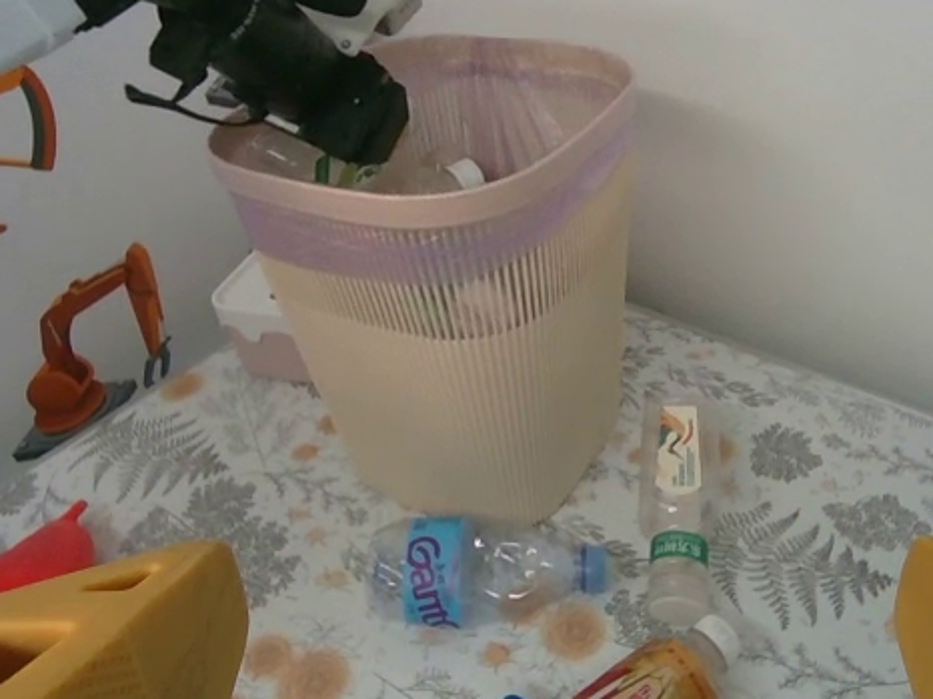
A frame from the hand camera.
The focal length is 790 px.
| breadth of the bin | 25 cm |
| the white-label bottle at <675, 455> camera distance | 57 cm |
| object width the blue-label bottle at <475, 569> | 7 cm |
| estimated depth of the blue-label bottle at <475, 569> | 54 cm |
